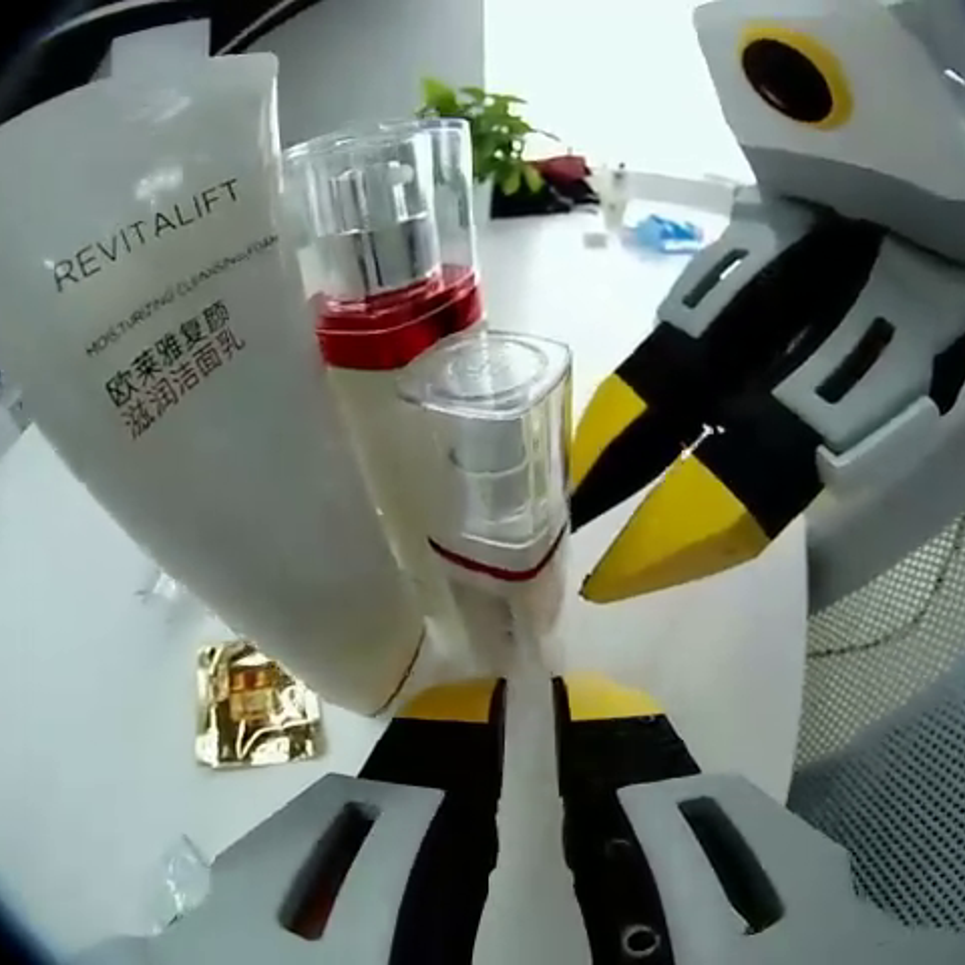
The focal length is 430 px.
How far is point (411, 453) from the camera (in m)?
0.08
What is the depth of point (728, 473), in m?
0.08
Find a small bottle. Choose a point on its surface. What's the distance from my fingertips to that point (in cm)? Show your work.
Where the fingertips would meet: at (506, 659), depth ≈ 12.4 cm
Small bottle: at (487, 391), depth ≈ 6.8 cm
Ahead = object depth - fingertip depth = 6.8 - 12.4 = -5.6 cm
Right of the fingertips ≈ -0.2 cm
Down from the fingertips ≈ -6.7 cm
Total distance = √(ahead² + right² + down²) = √((-5.6)² + (-0.2)² + (-6.7)²) = 8.7 cm
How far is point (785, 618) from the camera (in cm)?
15.8
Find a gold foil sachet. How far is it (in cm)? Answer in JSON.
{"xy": [256, 712], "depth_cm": 13.5}
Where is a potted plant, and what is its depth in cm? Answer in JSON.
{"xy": [497, 129], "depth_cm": 62.4}
